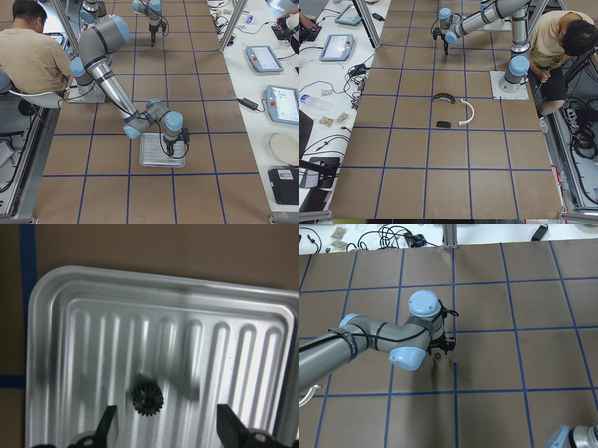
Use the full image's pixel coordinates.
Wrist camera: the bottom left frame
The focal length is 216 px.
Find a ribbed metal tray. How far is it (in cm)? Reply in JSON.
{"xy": [70, 340], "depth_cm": 14.9}
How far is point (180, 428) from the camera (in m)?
0.17
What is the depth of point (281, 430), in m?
0.18
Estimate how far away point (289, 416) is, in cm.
17.3
